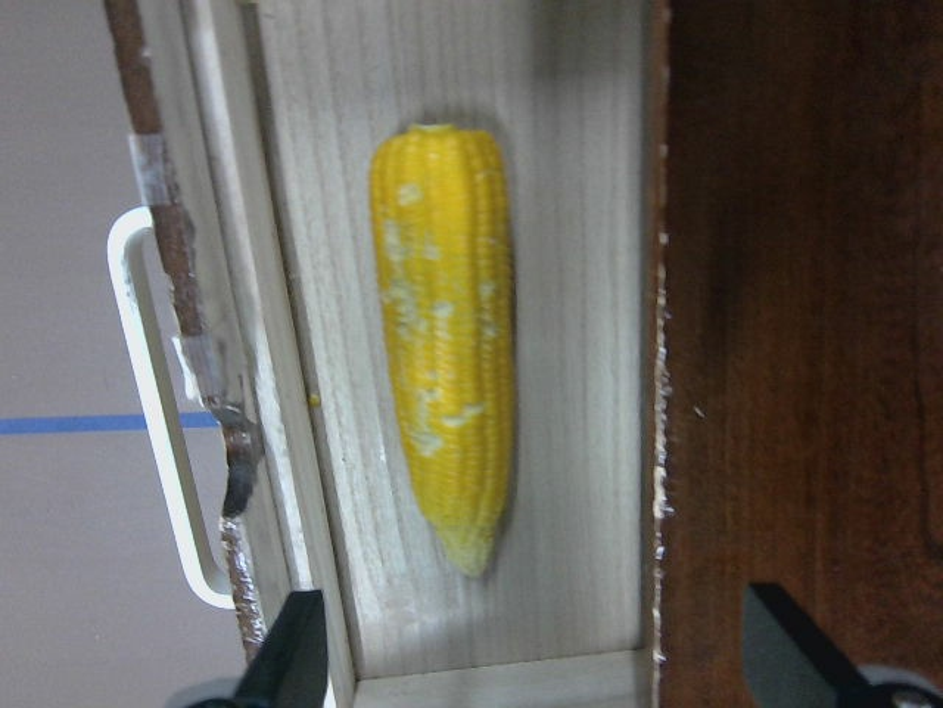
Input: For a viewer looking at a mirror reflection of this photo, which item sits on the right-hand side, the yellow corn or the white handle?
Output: The white handle.
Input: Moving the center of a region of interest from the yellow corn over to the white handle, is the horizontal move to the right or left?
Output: Left.
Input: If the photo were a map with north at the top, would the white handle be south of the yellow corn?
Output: Yes.
